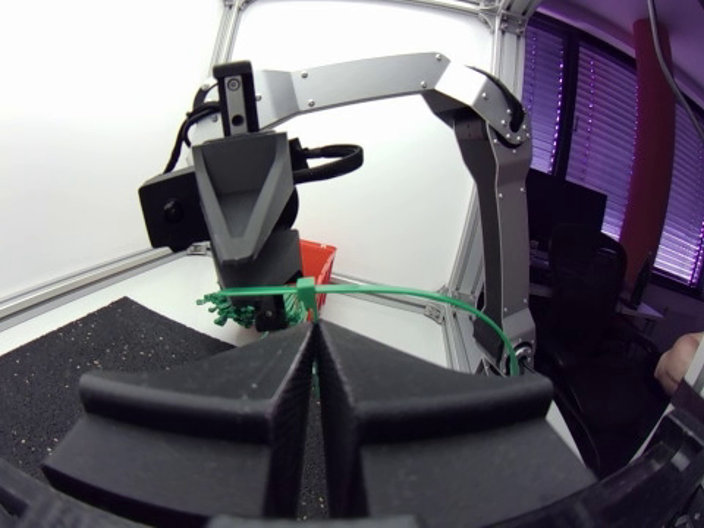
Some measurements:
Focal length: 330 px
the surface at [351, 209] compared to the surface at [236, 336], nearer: the surface at [236, 336]
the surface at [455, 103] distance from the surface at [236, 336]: 459 millimetres
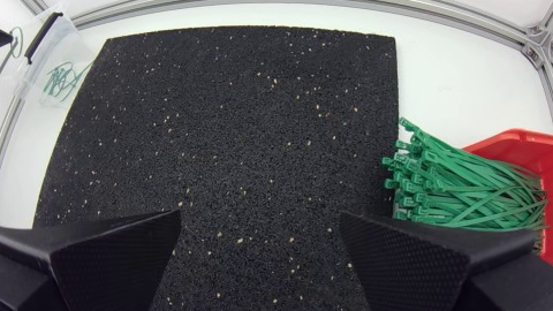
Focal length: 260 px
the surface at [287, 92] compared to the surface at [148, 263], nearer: the surface at [148, 263]
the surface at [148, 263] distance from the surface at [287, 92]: 301 millimetres
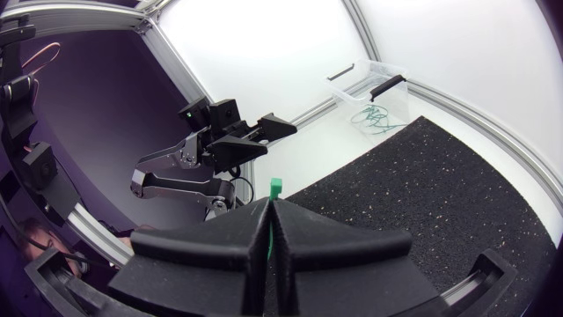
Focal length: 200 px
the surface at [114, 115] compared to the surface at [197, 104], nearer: the surface at [197, 104]
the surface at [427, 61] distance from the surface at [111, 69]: 2443 millimetres
